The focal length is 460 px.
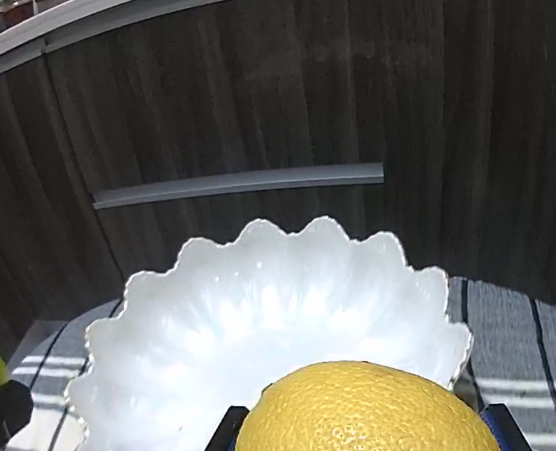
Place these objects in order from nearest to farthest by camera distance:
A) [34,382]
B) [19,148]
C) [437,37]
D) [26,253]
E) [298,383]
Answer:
[298,383] → [34,382] → [437,37] → [19,148] → [26,253]

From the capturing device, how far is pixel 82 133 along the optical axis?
816mm

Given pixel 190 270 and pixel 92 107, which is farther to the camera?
pixel 92 107

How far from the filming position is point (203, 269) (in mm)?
406

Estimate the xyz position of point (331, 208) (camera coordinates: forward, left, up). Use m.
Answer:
(0.812, -0.095, 0.031)

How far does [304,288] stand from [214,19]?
19.24 inches

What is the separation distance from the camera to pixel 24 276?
1063 mm

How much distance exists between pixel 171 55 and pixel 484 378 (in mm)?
663

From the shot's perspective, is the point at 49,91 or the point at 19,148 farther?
the point at 19,148

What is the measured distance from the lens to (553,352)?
0.30m

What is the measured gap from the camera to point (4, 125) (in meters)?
0.83

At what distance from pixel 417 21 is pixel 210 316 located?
1.681ft

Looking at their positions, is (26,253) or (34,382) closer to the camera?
(34,382)

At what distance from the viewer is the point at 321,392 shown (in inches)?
3.25

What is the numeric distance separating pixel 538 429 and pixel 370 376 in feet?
0.84

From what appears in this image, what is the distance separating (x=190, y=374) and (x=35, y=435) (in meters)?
0.16

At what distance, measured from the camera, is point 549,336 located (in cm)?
31.9

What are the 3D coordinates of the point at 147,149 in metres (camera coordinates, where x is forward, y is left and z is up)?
(0.816, 0.243, 0.143)

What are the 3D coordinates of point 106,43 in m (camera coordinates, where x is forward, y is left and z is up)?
(0.713, 0.308, 0.322)

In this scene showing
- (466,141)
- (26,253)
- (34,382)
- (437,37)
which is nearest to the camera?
(34,382)

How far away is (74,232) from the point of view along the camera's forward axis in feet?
3.11

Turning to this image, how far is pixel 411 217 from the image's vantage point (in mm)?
792

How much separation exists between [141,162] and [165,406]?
1.926 ft
